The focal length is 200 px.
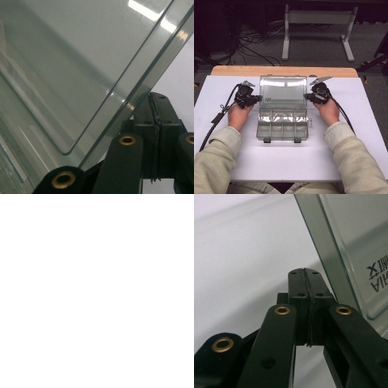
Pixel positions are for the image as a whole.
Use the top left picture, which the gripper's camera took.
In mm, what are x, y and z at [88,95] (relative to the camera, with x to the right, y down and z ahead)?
(-6, -1, 169)

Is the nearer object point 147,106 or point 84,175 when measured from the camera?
point 84,175

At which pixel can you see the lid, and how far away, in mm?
[76,56], 182 mm

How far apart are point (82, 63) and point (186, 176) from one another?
136mm

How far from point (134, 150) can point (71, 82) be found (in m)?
0.123

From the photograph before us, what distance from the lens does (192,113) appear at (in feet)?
0.436

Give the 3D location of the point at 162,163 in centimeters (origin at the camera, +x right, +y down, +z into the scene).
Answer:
(2.7, 2.7, 7.7)

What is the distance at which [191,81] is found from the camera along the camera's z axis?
14.5 cm

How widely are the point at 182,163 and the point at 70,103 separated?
124 millimetres

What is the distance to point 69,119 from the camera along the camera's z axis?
17.0 cm

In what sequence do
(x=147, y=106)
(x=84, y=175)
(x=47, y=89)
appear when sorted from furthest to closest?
1. (x=47, y=89)
2. (x=147, y=106)
3. (x=84, y=175)

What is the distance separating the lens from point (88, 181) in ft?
0.202

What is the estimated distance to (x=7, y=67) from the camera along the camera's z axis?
7.64 inches

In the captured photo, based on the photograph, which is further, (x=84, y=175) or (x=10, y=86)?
(x=10, y=86)

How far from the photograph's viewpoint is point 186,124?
13.0cm

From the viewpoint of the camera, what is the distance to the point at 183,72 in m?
0.151

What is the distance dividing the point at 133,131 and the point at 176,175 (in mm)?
24

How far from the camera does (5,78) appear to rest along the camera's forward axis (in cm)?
19.2
